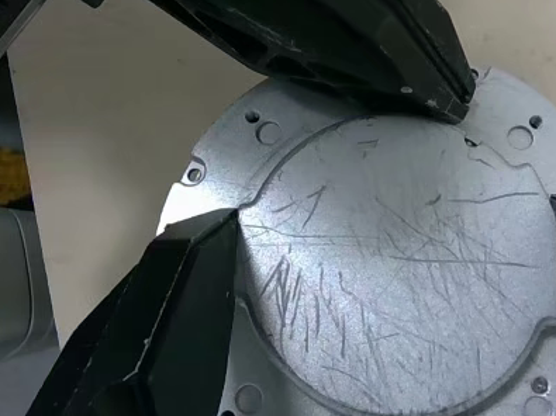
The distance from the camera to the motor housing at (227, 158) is 0.109 meters.
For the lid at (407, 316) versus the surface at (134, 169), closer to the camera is the lid at (407, 316).
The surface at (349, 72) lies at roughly 0.092 meters from the camera.
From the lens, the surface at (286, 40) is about 0.087 meters away.
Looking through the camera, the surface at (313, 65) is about 0.093 meters away.
